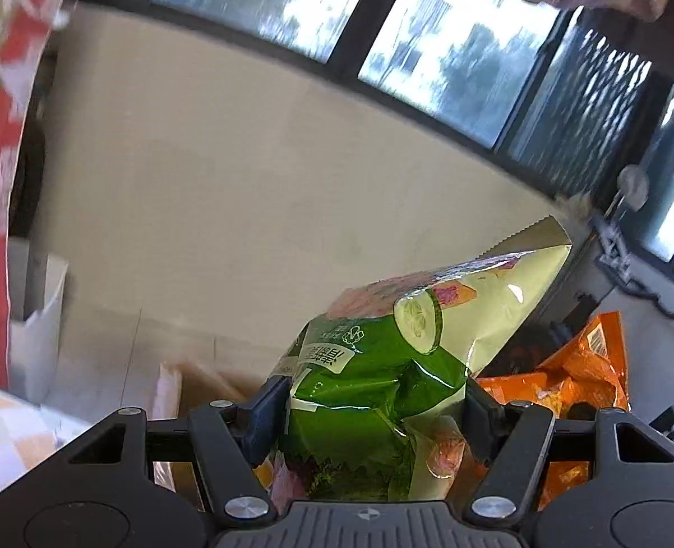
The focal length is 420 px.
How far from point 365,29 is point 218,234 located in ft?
2.801

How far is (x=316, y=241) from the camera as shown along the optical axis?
143.9 centimetres

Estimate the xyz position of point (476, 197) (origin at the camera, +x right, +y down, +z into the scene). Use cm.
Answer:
(52.3, -29.0, 151.7)

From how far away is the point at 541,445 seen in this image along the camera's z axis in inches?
2.94

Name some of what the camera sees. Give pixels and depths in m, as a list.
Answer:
- orange bag [585,371]: 0.219 m
- green snack bag [405,354]: 0.115 m

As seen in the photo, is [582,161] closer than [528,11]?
No

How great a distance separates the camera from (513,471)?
67 mm

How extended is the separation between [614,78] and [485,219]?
43.94 inches

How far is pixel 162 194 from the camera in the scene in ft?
4.016

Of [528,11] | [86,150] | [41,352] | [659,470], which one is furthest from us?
[528,11]

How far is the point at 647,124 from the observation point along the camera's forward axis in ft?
5.343

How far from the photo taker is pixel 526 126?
1.577m

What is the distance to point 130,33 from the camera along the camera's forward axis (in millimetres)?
983

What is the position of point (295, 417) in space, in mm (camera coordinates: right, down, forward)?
(-12, 40, 114)

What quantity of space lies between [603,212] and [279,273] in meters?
1.548

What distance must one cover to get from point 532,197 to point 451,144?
453 millimetres

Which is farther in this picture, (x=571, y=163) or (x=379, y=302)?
(x=571, y=163)

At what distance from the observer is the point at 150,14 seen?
103.1 cm
